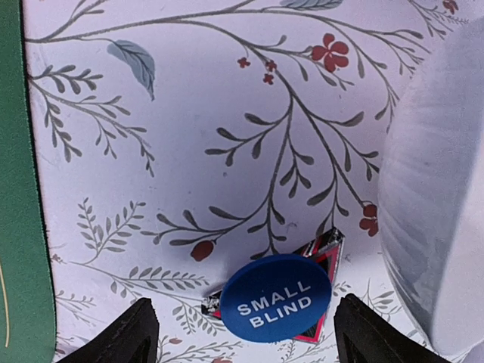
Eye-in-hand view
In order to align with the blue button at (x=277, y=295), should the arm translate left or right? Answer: right
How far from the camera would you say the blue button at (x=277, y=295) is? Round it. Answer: 9 cm
